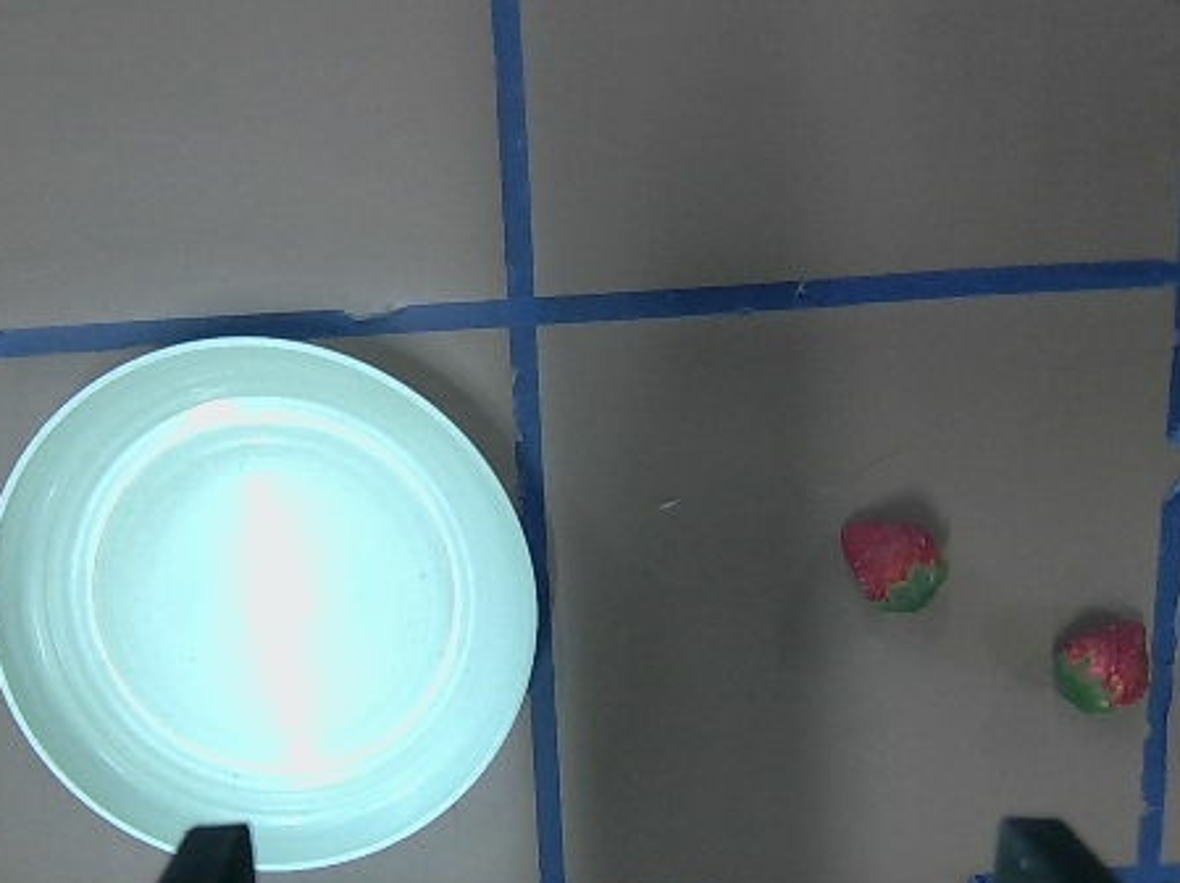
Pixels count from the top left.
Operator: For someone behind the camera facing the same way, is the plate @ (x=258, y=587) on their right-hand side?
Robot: no
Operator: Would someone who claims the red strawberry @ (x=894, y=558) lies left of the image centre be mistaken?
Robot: yes
